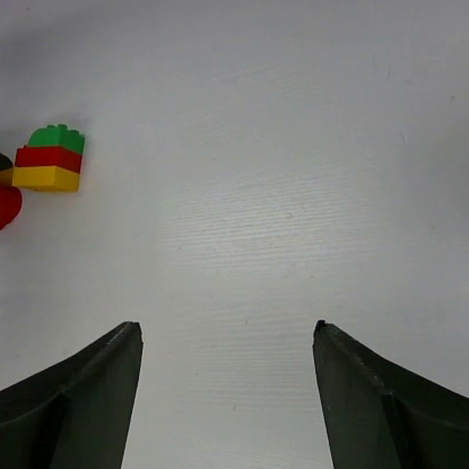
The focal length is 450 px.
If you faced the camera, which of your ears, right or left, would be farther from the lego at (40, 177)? left
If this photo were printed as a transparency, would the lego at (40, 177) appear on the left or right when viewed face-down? right
